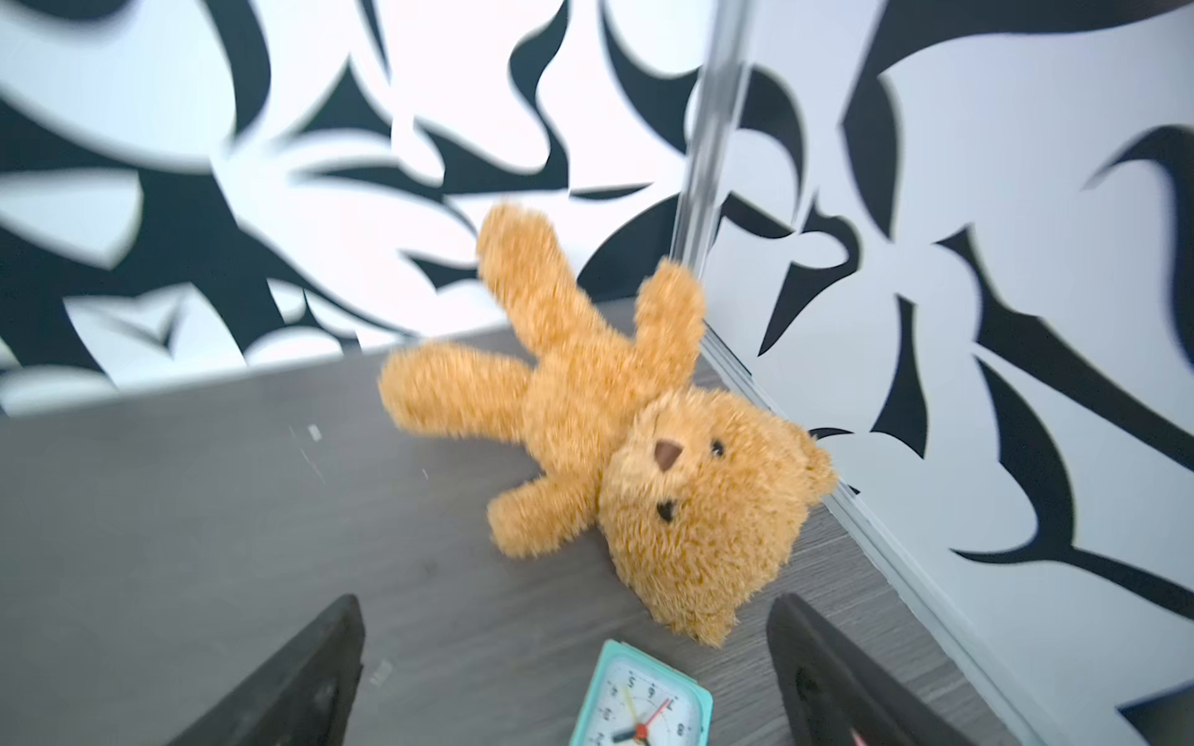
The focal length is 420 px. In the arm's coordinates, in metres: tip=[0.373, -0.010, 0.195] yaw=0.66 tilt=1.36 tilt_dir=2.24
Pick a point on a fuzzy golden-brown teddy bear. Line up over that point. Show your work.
Fuzzy golden-brown teddy bear: at (614, 413)
Spot straight below the gripper: below the picture
Gap right in the picture ≈ 0.021 m
Gap up in the picture ≈ 0.176 m
Picture right, in the arm's axes = (cos(yaw), sin(yaw)) = (cos(0.66), sin(0.66)) = (0.790, 0.613)
Picture up, in the arm's axes = (-sin(yaw), cos(yaw)) = (-0.613, 0.790)
Move = gap right × picture right + gap up × picture up = 0.021 × (0.790, 0.613) + 0.176 × (-0.613, 0.790) = (-0.091, 0.152) m
New position = tip + move = (0.373, -0.010) + (-0.091, 0.152) = (0.282, 0.142) m
Distance to move = √((-0.091)² + 0.152²) = 0.177 m
Lined up before moving (within 0.02 m)? 0.177 ≥ 0.02, so no
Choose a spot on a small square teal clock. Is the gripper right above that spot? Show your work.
Small square teal clock: at (638, 704)
Spot straight below the gripper: below the picture
Gap right in the picture ≈ 0.024 m
Gap up in the picture ≈ 0.028 m
Picture right, in the arm's axes = (cos(yaw), sin(yaw)) = (cos(0.66), sin(0.66)) = (0.790, 0.613)
Picture up, in the arm's axes = (-sin(yaw), cos(yaw)) = (-0.613, 0.790)
Move = gap right × picture right + gap up × picture up = 0.024 × (0.790, 0.613) + 0.028 × (-0.613, 0.790) = (0.002, 0.037) m
New position = tip + move = (0.373, -0.010) + (0.002, 0.037) = (0.375, 0.027) m
Distance to move = √(0.002² + 0.037²) = 0.037 m
Lined up (within 0.02 m)? 0.037 ≥ 0.02, so no
